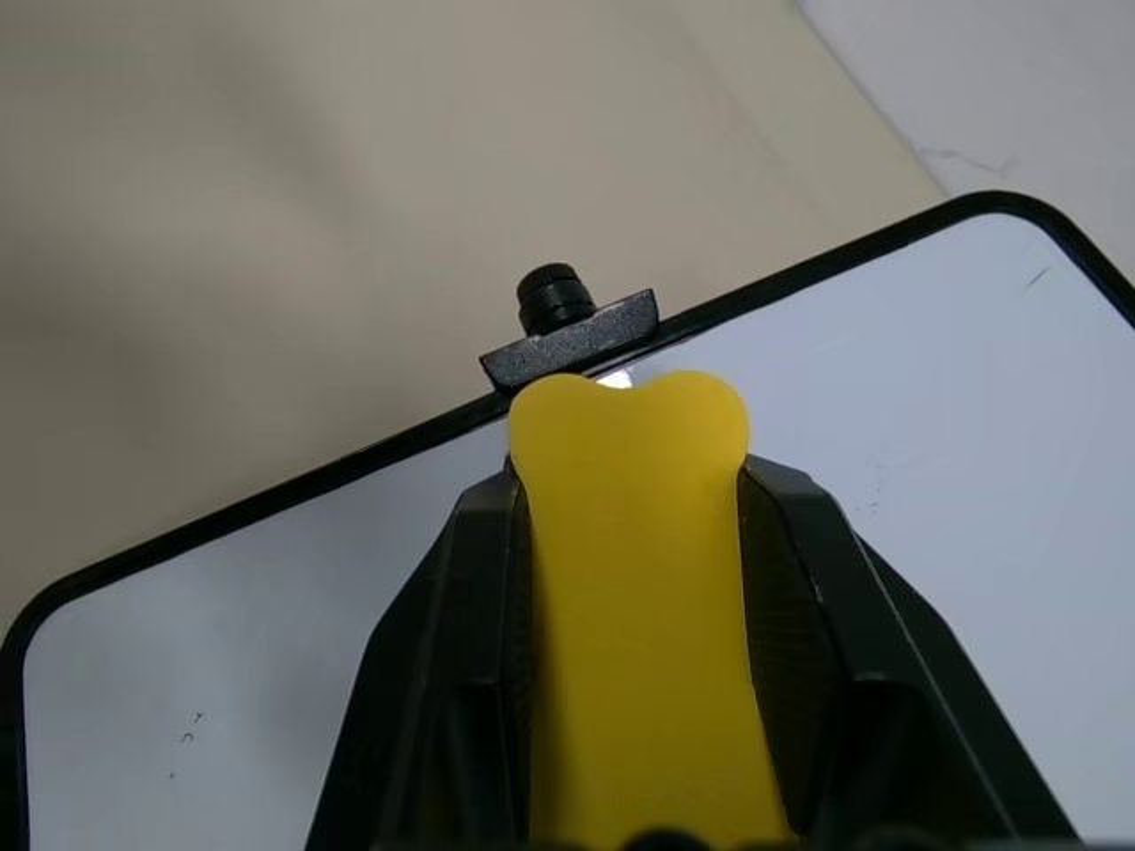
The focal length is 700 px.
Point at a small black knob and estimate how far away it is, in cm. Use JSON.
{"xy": [555, 293], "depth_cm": 12.0}
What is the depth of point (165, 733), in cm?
10.8
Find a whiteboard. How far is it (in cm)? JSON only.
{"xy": [992, 460], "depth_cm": 11.0}
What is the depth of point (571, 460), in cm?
9.5
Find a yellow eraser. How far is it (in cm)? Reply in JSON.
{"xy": [637, 585], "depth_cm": 8.9}
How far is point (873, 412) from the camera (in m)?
0.11
